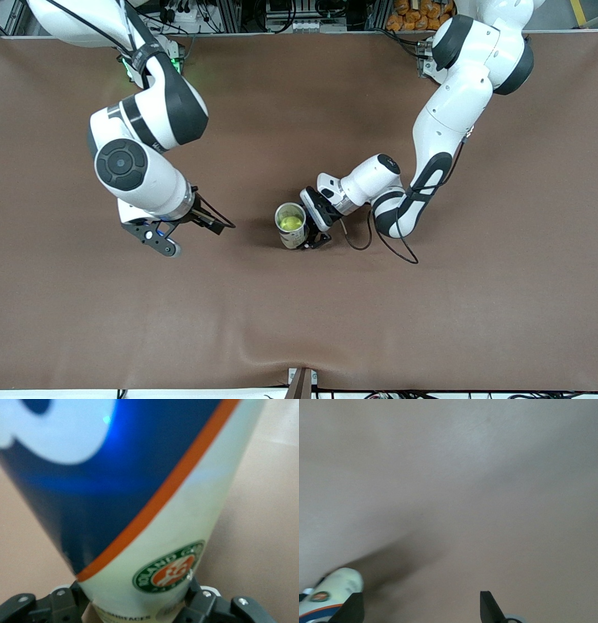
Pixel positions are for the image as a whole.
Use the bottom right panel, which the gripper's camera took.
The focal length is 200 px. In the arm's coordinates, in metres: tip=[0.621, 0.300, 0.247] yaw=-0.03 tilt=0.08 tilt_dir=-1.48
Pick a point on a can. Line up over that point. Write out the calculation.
Can: pixel (332, 591)
Going straight down, the gripper lands at: (427, 529)
Gap right in the picture ≈ -0.154 m
Gap up in the picture ≈ -0.077 m
Picture right, in the arm's axes = (cos(yaw), sin(yaw)) = (cos(-0.03), sin(-0.03)) = (1.000, -0.030)
Picture up, in the arm's axes = (-sin(yaw), cos(yaw)) = (0.030, 1.000)
Move = gap right · picture right + gap up · picture up = -0.154 · (1.000, -0.030) + (-0.077) · (0.030, 1.000) = (-0.156, -0.072) m
New position = tip + move = (0.621, 0.300) + (-0.156, -0.072) = (0.465, 0.228) m
Distance to move = √((-0.156)² + (-0.072)²) = 0.172 m
Lined up already (within 0.02 m)? 0.172 ≥ 0.02, so no
